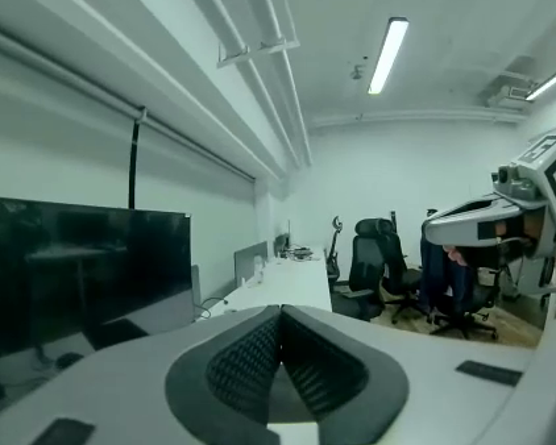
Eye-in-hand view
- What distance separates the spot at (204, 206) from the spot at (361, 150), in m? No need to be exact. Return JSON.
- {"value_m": 2.9}
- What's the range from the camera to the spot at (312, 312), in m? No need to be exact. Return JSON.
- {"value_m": 0.1}
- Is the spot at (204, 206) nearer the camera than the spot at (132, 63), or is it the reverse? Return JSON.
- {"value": "spot at (132, 63)"}
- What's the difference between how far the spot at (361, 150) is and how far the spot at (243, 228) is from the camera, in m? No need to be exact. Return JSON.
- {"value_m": 1.0}
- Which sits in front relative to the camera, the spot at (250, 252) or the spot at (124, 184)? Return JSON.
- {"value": "spot at (124, 184)"}
